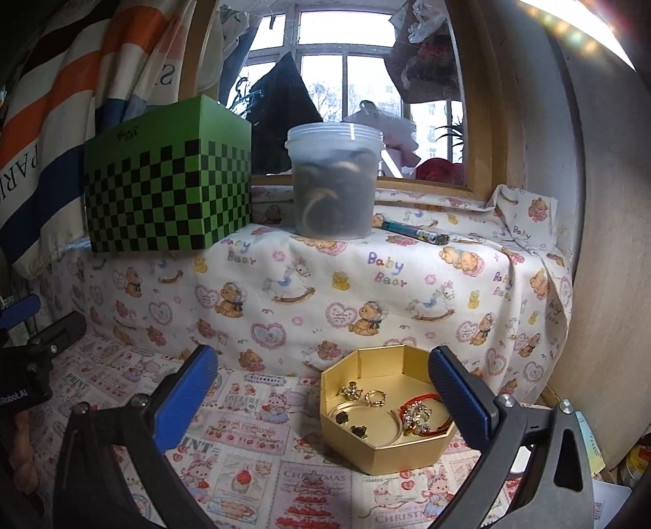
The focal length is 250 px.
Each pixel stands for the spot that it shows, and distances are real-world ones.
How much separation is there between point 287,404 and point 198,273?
0.150 m

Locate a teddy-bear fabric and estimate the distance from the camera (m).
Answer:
(366,293), 0.218 m

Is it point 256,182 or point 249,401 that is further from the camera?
point 256,182

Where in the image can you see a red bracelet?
[419, 411]

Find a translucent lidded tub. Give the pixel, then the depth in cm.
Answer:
(334, 183), 20.6 cm

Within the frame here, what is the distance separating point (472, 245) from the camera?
0.686 ft

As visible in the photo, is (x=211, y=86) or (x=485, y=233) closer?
(x=485, y=233)

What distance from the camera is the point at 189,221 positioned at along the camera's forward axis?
18.2cm

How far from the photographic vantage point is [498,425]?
0.172ft

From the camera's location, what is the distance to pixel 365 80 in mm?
1221

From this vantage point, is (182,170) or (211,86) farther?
(211,86)

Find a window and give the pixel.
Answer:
[346, 73]

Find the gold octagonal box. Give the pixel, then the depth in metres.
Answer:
(366, 452), 0.130 metres

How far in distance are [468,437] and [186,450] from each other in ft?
0.659

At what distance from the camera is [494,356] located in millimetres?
220

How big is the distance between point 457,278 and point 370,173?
124mm

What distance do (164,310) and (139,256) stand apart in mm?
67

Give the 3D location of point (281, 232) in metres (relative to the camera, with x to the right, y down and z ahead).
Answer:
(-0.039, -0.038, 0.226)

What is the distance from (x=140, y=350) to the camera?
0.253 m

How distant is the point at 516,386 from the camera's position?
24.7cm

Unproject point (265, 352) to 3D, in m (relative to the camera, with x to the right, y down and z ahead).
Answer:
(-0.061, 0.081, 0.245)

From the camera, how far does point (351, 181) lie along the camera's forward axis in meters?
0.206
